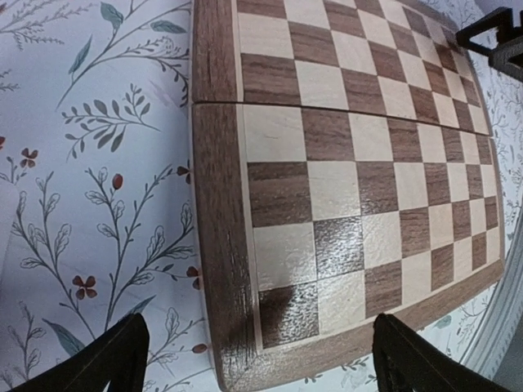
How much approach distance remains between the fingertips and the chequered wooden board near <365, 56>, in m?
0.12 m from the fingertips.
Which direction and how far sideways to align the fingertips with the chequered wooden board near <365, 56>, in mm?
I'd say 70 mm to the right.
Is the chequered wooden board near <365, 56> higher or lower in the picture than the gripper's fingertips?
The chequered wooden board near <365, 56> is higher in the picture.
